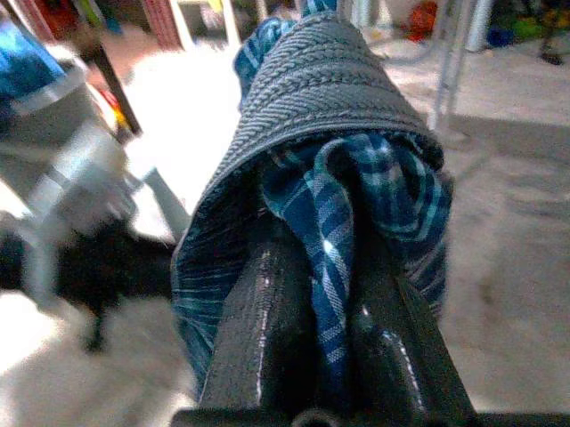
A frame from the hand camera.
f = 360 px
<question>Depth ordering question: pixel 468,410 in front of pixel 550,292 relative to the camera? (yes/no)</question>
<answer>Yes</answer>
<question>For this image, is the camera closer to pixel 321,263 or not, when compared with pixel 345,60? (yes/no)</question>
<answer>Yes</answer>
<question>Seen from the camera, which is farther off, pixel 37,57 or pixel 399,143?</question>
<answer>That's pixel 37,57.</answer>
<question>How far off is pixel 345,60 from pixel 321,263?</question>
<answer>Roughly 2.3 inches.</answer>
<question>What's the camera's distance to pixel 219,182?</question>
<answer>Roughly 3.1 inches from the viewpoint.</answer>
<question>Between pixel 37,57 and pixel 468,410, how far is it?</question>
<answer>Estimated: 35.3 inches.</answer>
<question>Give me the direct distance from pixel 550,292 to pixel 399,143.</question>
<answer>About 41.9 inches.</answer>
